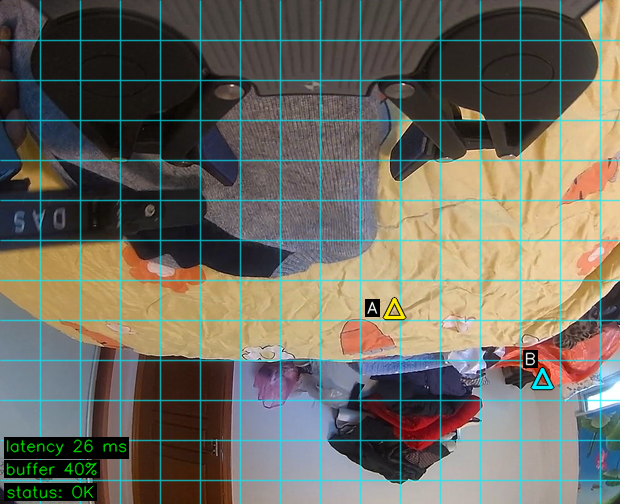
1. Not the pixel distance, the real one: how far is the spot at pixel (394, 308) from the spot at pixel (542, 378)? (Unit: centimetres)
It's about 67.1 cm.
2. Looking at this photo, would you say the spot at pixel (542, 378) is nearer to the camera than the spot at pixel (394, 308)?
no
